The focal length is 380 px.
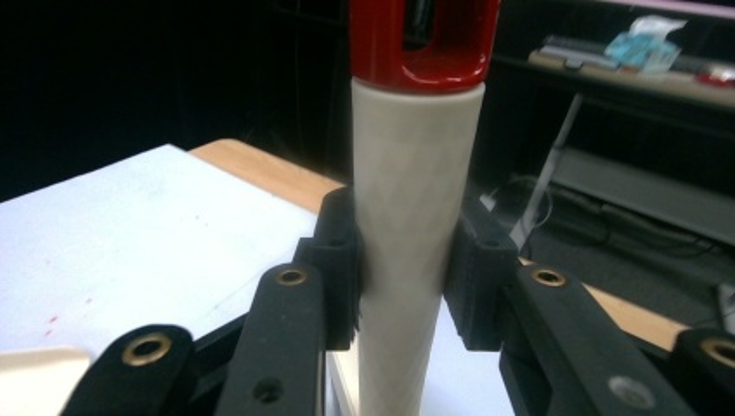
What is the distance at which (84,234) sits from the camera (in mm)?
352

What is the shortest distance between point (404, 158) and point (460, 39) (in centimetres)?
2.5

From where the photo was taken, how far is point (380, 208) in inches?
3.10

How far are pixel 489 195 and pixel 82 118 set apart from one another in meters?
1.516

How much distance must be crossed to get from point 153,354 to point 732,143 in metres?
1.632

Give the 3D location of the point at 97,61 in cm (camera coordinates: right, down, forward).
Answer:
(-70.6, -38.4, 98.1)

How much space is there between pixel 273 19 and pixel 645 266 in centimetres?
170.8

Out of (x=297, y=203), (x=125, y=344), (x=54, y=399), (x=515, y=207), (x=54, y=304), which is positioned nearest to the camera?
(x=125, y=344)

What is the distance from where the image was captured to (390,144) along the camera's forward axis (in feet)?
0.232

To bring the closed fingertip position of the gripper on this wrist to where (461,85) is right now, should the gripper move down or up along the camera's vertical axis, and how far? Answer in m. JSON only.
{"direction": "up", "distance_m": 0.028}

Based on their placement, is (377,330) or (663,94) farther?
(663,94)

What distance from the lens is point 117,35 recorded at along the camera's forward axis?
997mm

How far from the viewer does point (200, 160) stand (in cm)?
49.0

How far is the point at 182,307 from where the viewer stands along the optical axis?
0.296m

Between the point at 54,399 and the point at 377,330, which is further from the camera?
the point at 54,399

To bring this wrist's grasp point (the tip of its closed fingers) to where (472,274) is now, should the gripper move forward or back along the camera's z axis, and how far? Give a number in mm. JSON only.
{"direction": "back", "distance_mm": 36}

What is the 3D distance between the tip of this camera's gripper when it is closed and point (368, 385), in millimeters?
51

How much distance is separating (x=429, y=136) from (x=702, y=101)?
1000mm

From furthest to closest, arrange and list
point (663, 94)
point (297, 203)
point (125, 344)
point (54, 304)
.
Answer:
point (663, 94) → point (297, 203) → point (54, 304) → point (125, 344)

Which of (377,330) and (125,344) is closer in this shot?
(125,344)

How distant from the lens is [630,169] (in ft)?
4.405

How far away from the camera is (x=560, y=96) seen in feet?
4.616

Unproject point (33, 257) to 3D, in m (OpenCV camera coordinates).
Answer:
(-0.287, 0.043, 0.322)

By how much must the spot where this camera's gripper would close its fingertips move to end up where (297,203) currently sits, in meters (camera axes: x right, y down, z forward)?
(-0.093, -0.011, 0.346)

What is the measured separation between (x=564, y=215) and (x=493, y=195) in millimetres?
362

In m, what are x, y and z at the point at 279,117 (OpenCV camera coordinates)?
(-0.336, -0.351, 1.459)

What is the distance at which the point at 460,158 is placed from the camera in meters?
0.075
